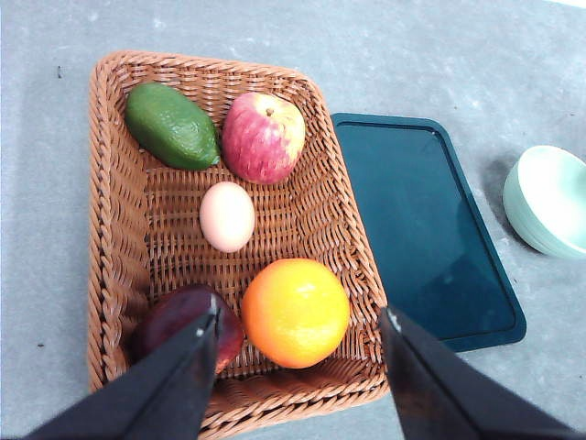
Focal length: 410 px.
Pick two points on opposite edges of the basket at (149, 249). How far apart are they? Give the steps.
True span ≈ 19.7 cm
Edge pixels: (90, 244), (368, 245)
Span in the image = √((368 - 90)² + (245 - 244)²) = 278 px
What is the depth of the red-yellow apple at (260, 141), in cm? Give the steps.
True span ≈ 7.6 cm
Edge pixels: (248, 180), (276, 97)
Span in the image = √((276 - 248)² + (180 - 97)²) = 88 px
Distance from the camera = focal length × true span / span in the image = 410 × 7.6 / 88 = 35.4 cm
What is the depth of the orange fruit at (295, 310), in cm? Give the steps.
True span ≈ 7.4 cm
Edge pixels: (258, 273), (334, 349)
Span in the image = √((334 - 258)² + (349 - 273)²) = 107 px
Distance from the camera = focal length × true span / span in the image = 410 × 7.4 / 107 = 28.4 cm
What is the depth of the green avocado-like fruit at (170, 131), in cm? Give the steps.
True span ≈ 5.4 cm
Edge pixels: (153, 154), (193, 102)
Span in the image = √((193 - 153)² + (154 - 102)²) = 66 px
Distance from the camera = focal length × true span / span in the image = 410 × 5.4 / 66 = 33.5 cm
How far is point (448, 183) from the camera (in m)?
0.48
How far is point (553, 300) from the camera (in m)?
0.45
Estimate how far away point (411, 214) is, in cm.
44.0
